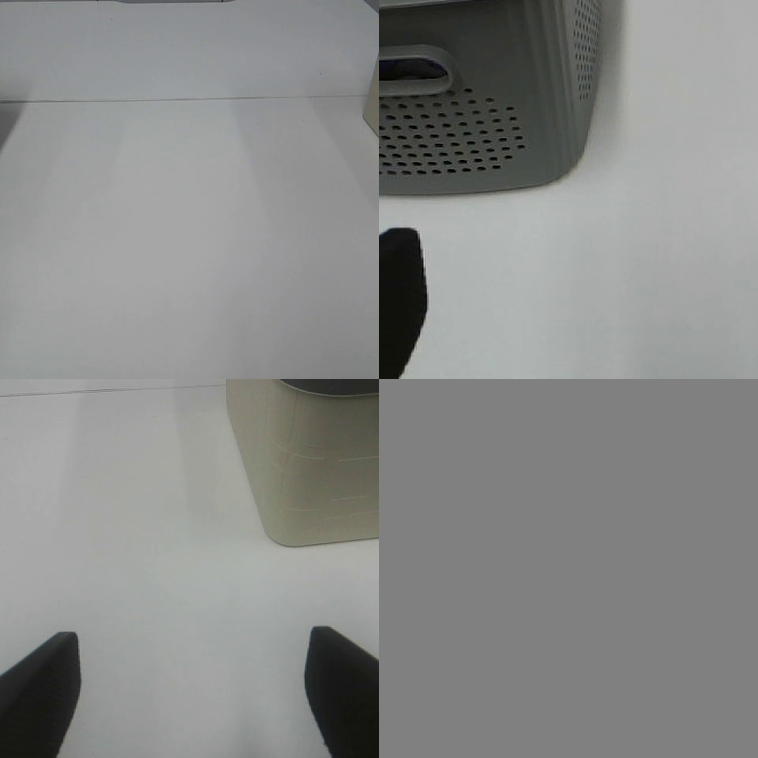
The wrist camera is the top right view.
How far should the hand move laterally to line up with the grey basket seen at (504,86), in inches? 3.0 inches to the left
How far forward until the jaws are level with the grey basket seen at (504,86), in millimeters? 220 millimeters
